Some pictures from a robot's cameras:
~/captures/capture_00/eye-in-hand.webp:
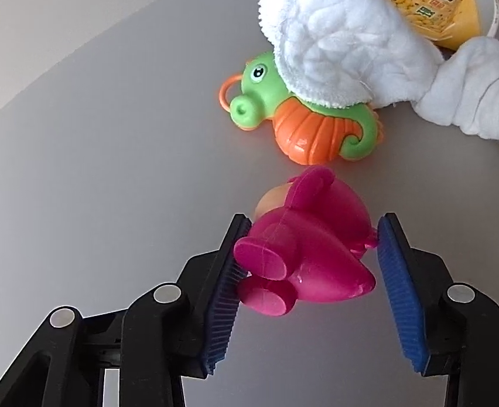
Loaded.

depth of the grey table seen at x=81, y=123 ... 19.9 cm
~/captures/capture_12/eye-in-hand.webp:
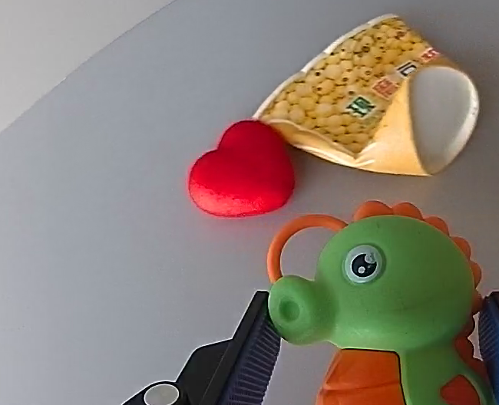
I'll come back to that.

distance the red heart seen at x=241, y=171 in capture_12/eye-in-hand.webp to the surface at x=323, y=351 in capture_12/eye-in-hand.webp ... 8.2 cm
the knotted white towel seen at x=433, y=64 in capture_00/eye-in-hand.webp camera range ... 14.0 cm
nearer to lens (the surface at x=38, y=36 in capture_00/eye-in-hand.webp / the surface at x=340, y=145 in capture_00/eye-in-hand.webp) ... the surface at x=340, y=145 in capture_00/eye-in-hand.webp
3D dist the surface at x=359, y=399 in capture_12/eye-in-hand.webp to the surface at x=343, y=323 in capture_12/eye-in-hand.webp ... 1.7 cm
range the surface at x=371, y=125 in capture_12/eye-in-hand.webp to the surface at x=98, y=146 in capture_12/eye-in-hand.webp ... 15.0 cm
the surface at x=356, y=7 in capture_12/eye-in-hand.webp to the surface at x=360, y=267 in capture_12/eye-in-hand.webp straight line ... 23.0 cm
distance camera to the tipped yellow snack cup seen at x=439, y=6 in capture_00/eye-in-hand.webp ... 19.7 cm
